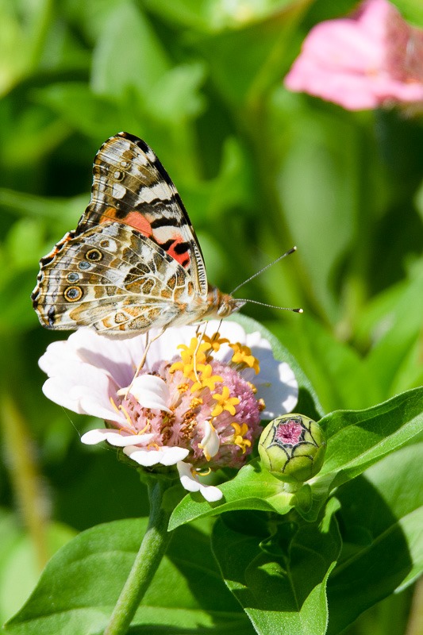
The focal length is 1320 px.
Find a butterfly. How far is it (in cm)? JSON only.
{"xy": [128, 253], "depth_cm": 21.9}
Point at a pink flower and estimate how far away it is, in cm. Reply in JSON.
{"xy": [173, 395], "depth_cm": 19.5}
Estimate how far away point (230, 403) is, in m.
0.191
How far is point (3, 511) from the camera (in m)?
0.292
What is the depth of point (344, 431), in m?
0.184
